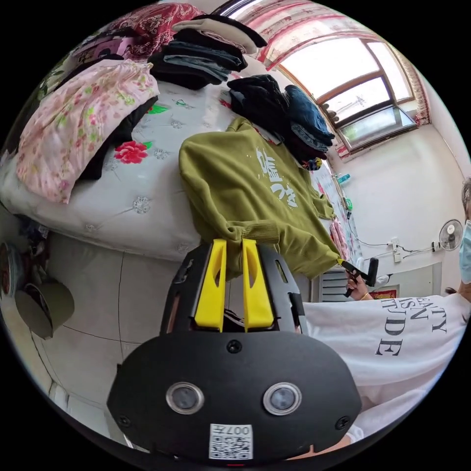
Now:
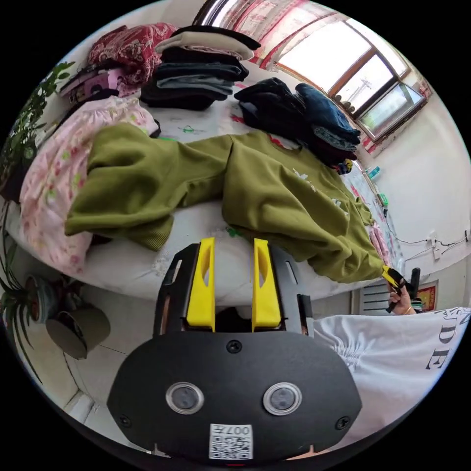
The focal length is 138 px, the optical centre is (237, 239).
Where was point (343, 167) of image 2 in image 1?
[313, 164]
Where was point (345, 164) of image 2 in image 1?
[314, 162]
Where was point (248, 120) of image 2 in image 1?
[234, 107]
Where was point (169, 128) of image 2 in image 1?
[164, 98]
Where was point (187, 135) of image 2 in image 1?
[179, 107]
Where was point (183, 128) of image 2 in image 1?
[176, 101]
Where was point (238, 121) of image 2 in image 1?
[226, 106]
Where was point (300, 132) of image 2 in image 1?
[278, 126]
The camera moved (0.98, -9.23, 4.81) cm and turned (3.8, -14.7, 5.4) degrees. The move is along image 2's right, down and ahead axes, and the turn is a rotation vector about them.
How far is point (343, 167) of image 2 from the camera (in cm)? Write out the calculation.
Same point in image 1: (313, 164)
Lens distortion: too large to triangulate
Estimated depth ≈ 68.2 cm
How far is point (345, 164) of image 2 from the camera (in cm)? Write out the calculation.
Same point in image 1: (314, 162)
Lens distortion: too large to triangulate
Estimated depth ≈ 66.3 cm
